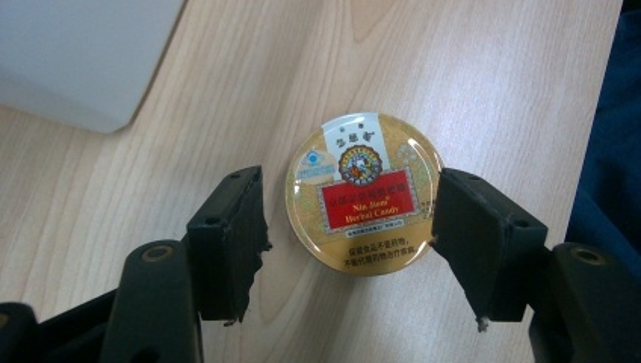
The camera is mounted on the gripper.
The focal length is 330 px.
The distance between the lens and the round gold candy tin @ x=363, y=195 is 0.136 m.
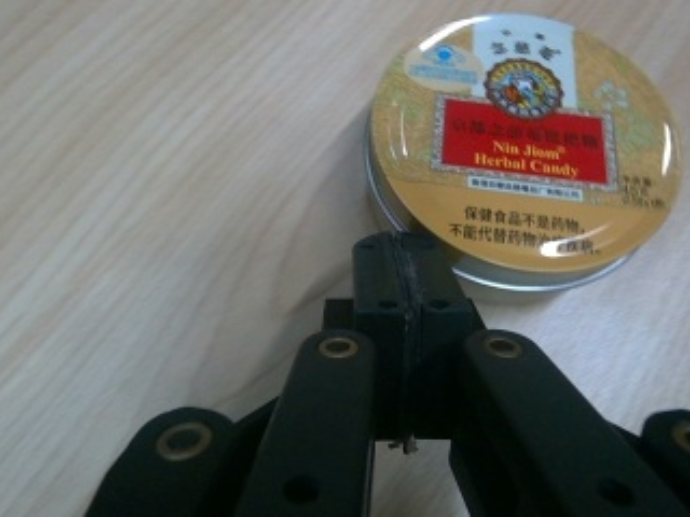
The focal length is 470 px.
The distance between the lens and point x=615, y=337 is 0.112 m.
